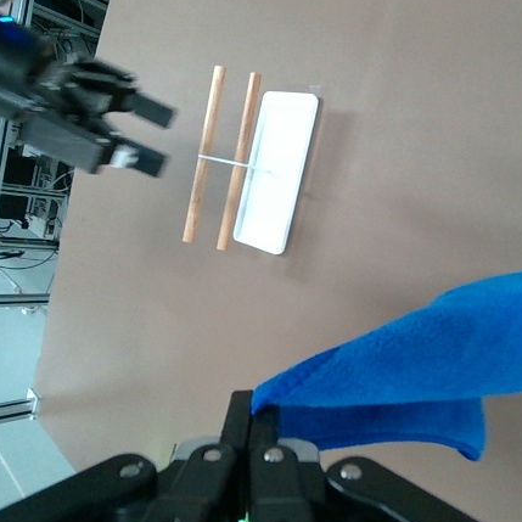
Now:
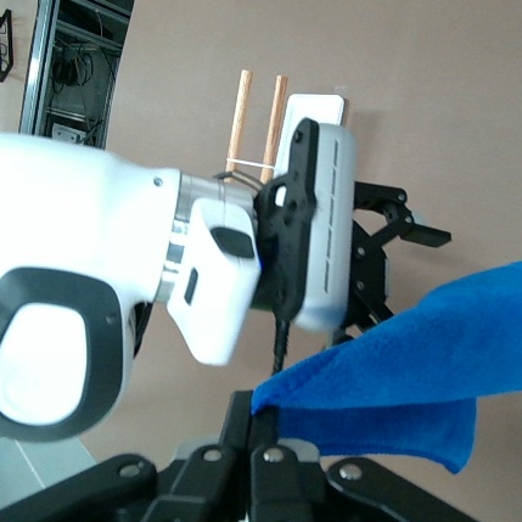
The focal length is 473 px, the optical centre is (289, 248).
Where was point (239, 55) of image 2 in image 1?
[215, 49]
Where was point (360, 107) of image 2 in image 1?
[334, 107]
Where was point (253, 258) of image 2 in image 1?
moved
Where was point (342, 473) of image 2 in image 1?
on the gripper
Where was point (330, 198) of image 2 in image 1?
moved
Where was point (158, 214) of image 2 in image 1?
moved
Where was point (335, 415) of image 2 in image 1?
moved
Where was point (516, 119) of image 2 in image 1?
[486, 126]
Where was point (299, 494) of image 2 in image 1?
on the gripper
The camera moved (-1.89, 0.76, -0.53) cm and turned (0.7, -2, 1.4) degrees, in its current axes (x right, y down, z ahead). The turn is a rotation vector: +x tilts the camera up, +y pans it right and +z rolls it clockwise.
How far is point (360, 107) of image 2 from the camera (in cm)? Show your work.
Same point in image 1: (334, 107)
Lens distortion: small
With the camera's turn undone = (334, 107) rotated by (-0.7, 2, -1.4) degrees = (347, 111)
Shift in x = 347 - 360 = -13 px
Pixels from centre = 347 - 289 = 58 px
Depth = (focal length * move right - pixels from centre * move ahead) / shift = (473 * (-1.89) - 58 * (-0.53)) / (-13) = (-893.97 - (-30.74)) / (-13) = -863.23 / (-13) = 66.4 cm
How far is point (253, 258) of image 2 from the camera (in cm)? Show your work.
Same point in image 1: it moved, so can't triangulate
Depth by eye: about 22.1 cm
